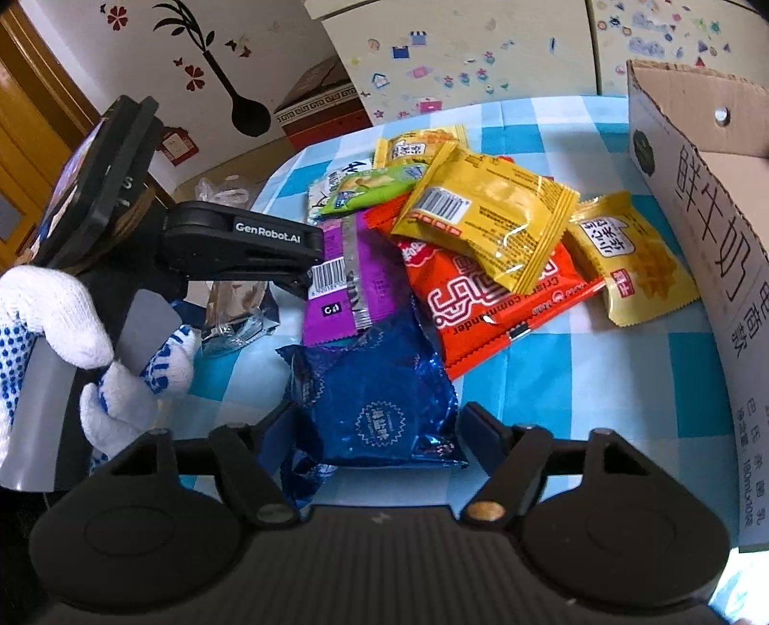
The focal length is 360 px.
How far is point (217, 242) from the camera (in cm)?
14.9
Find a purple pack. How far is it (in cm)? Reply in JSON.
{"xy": [359, 287], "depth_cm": 21.0}
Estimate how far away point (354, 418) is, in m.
0.13
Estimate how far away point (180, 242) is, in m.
0.14
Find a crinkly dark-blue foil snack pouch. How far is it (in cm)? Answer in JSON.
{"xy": [378, 402], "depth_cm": 12.9}
